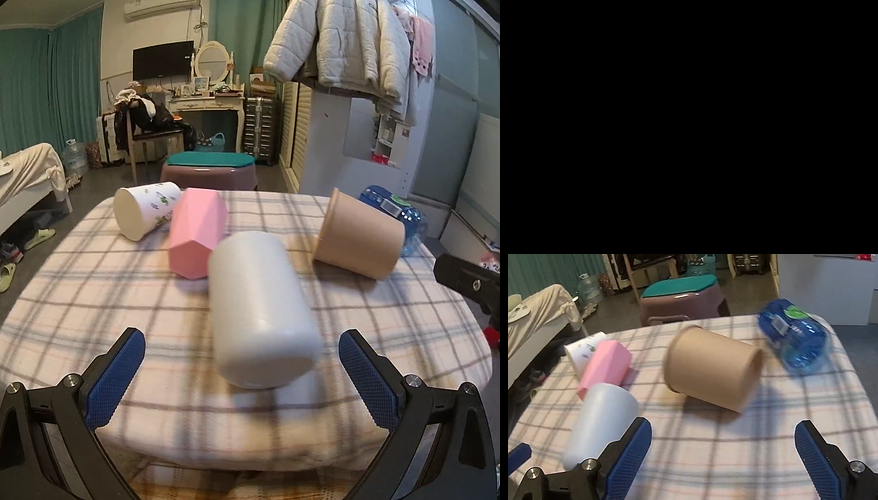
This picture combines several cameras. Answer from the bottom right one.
Question: What's the minimum gripper opening that fits around the tan cup near x=713, y=368? Report lengths in centimetres. Roughly is fine.
Answer: Around 7 centimetres, I'd say.

Question: Where along the depth axis is the tan cup near x=713, y=368, counting from the camera? Report lengths in centimetres. Roughly is fine.
Answer: That's 21 centimetres.

Question: how big is the tan cup near x=713, y=368 lengthwise
Report lengths in centimetres. Roughly is fine.
Answer: 11 centimetres, roughly.

